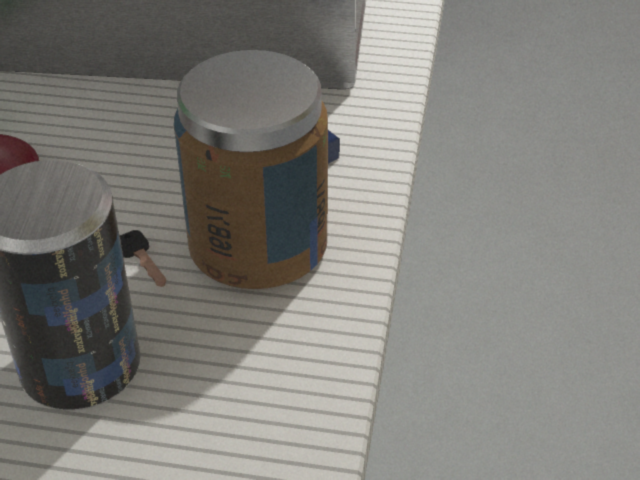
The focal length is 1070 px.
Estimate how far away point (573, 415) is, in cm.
147.9
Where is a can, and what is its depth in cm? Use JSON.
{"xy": [65, 286], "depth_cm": 49.9}
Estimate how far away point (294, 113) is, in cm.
55.9
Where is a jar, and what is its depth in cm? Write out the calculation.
Location: (253, 168)
Edge pixels: (251, 50), (251, 288)
Apparent size = 288 − 50 = 238 px
True size ≈ 13.6 cm
Distance from the camera = focal length × true size / apparent size = 1070 × 13.6 / 238 = 61.1 cm
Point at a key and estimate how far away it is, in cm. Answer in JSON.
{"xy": [138, 249], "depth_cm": 65.0}
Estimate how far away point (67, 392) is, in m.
0.55
